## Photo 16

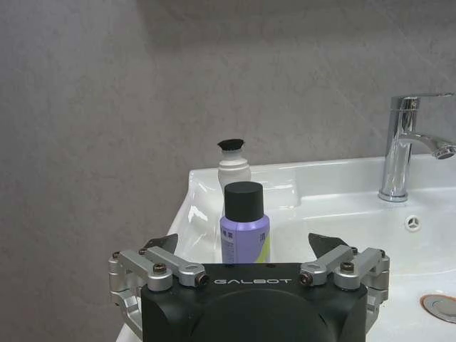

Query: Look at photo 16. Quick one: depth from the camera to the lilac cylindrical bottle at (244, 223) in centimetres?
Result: 23.2 centimeters.
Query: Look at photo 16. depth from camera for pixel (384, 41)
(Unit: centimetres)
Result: 53.5 centimeters.
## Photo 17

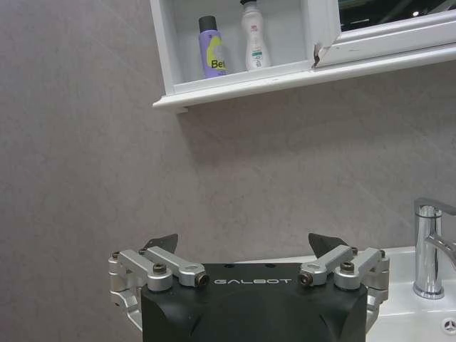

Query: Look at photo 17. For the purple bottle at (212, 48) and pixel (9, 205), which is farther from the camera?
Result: Pixel (9, 205).
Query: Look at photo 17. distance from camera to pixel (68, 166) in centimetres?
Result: 69.4 centimeters.
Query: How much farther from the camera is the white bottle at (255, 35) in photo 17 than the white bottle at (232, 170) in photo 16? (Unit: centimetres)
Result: 19.0 centimeters.
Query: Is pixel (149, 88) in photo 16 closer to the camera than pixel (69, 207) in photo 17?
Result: Yes.
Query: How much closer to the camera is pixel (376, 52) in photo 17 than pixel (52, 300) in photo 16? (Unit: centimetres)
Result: 19.5 centimeters.
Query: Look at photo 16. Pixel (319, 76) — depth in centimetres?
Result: 54.8 centimeters.
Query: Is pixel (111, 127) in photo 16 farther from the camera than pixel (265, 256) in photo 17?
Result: No.
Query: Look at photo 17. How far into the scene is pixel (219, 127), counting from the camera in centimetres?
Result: 62.5 centimeters.
